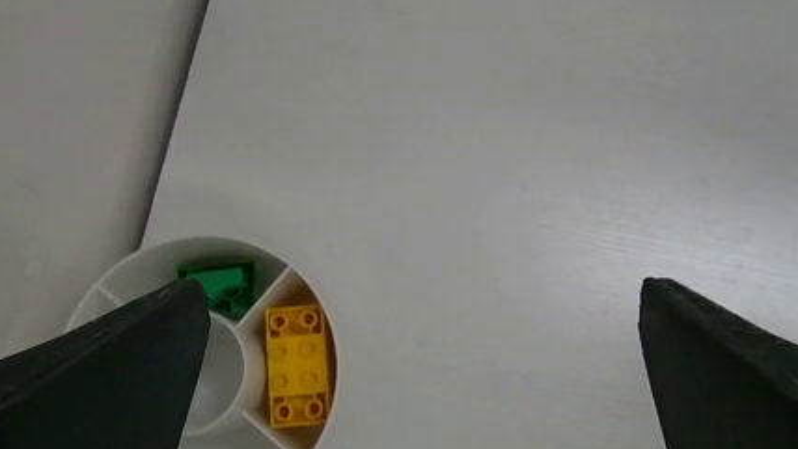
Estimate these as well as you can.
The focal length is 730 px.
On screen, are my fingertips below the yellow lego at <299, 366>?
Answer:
no
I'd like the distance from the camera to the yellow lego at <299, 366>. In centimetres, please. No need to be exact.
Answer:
39cm
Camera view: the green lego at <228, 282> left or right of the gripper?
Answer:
left
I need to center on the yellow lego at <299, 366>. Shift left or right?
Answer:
left
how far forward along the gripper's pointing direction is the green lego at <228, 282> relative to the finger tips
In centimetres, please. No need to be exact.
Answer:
15cm
